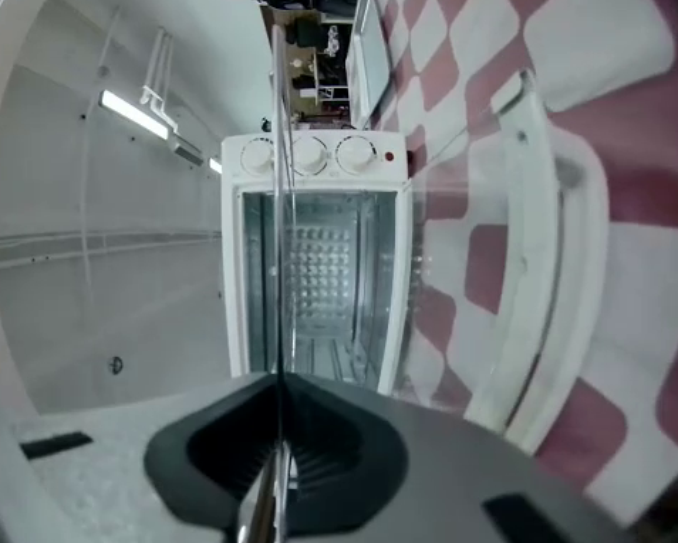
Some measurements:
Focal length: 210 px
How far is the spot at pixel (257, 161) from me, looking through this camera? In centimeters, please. Around 24.6 cm
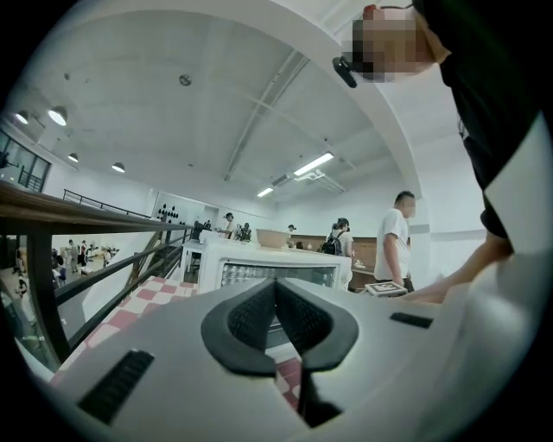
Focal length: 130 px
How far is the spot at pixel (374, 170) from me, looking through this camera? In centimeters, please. Around 280.6 cm
